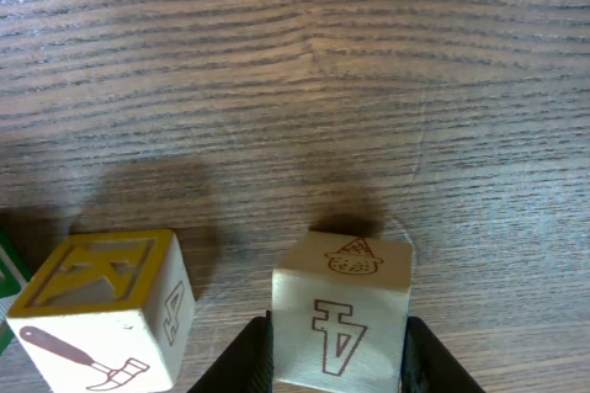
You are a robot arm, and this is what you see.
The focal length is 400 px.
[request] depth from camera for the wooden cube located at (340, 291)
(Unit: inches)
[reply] About 3.4 inches.
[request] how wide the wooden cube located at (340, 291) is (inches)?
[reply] 1.2 inches or so.
